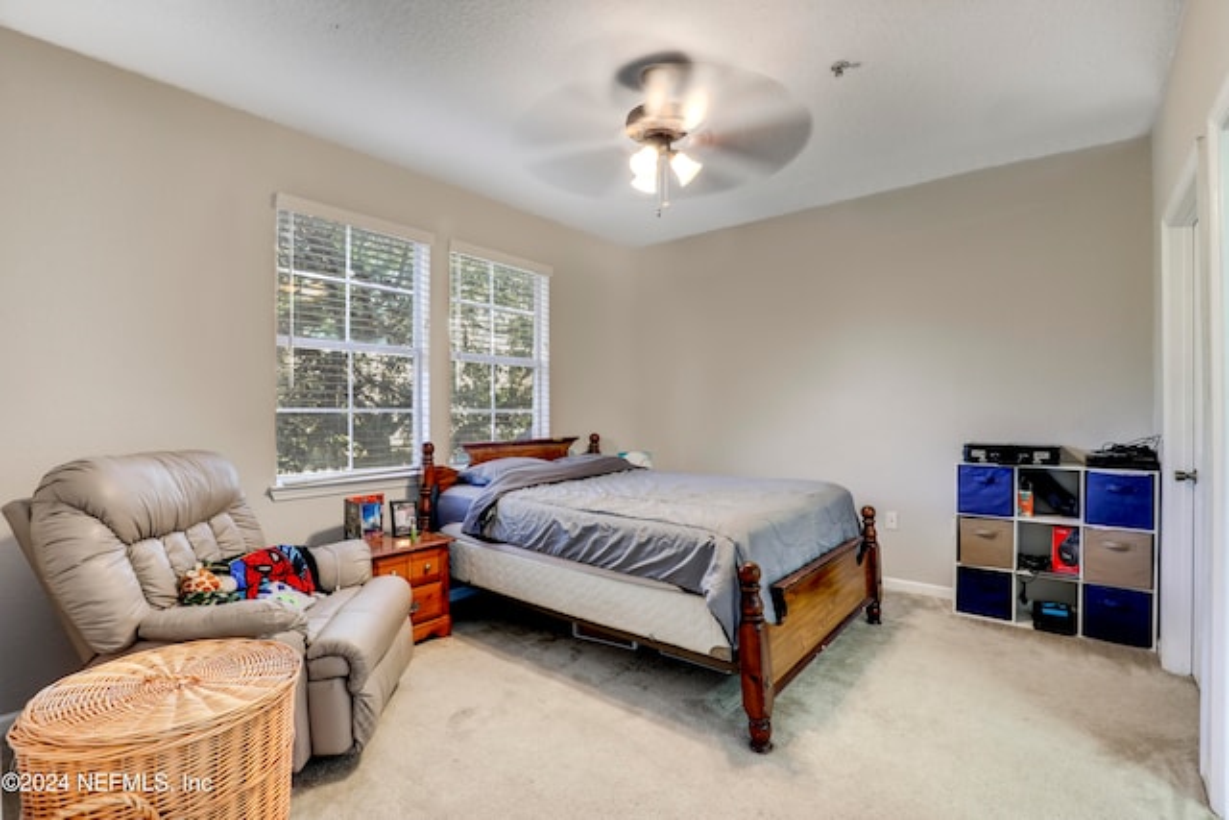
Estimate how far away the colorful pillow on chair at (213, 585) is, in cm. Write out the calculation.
Edge pixels: (178, 588), (236, 583)
Actual size ≈ 21.2 cm
Size in the image = √((236 - 178)² + (588 - 583)²) = 58 px
Focal length ≈ 580 px
Depth = focal length · actual size / size in the image = 580 · 21.2 / 58 = 212.0 cm
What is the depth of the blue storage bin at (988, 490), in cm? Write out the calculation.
Edge pixels: (957, 490), (1013, 490)
Actual size ≈ 32.7 cm
Size in the image = 1013 - 957 = 56 px
Depth = focal length · actual size / size in the image = 580 · 32.7 / 56 = 338.7 cm
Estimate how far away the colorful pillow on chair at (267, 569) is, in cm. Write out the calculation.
Edge pixels: (229, 574), (313, 569)
Actual size ≈ 33.7 cm
Size in the image = √((313 - 229)² + (574 - 569)²) = 84 px
Depth = focal length · actual size / size in the image = 580 · 33.7 / 84 = 232.7 cm
